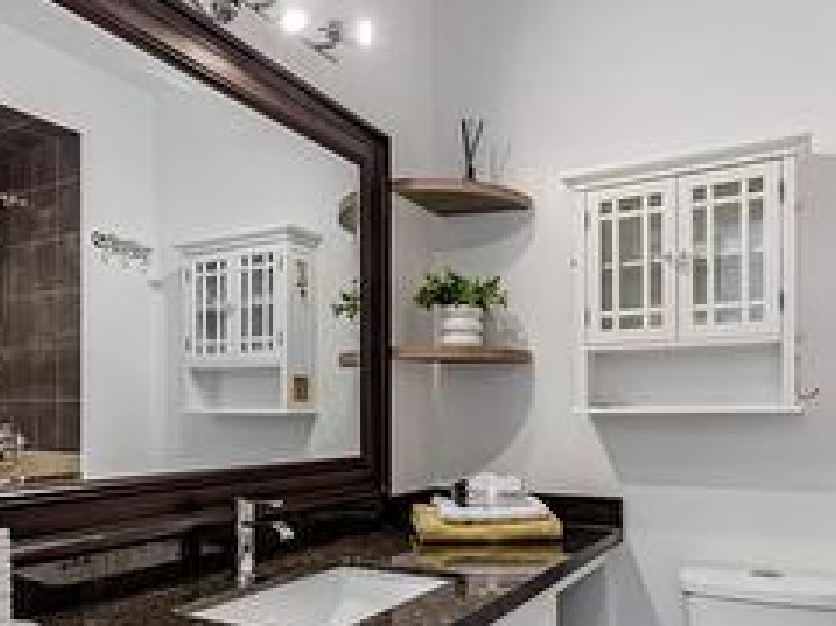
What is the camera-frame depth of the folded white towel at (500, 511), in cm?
179.2
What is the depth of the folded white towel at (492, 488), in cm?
188.3
